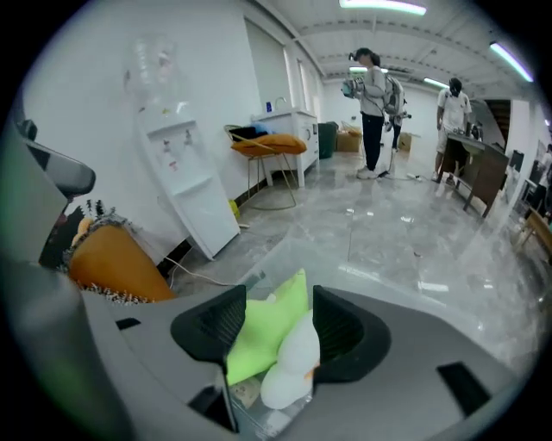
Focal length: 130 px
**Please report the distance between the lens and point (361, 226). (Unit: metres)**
0.817 metres

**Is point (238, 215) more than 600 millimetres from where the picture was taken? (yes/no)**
yes

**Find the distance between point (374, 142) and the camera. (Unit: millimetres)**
1205 millimetres

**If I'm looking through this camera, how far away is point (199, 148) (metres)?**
0.550 metres

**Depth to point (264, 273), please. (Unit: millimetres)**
363 millimetres

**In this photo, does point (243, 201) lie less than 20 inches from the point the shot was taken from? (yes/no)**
no

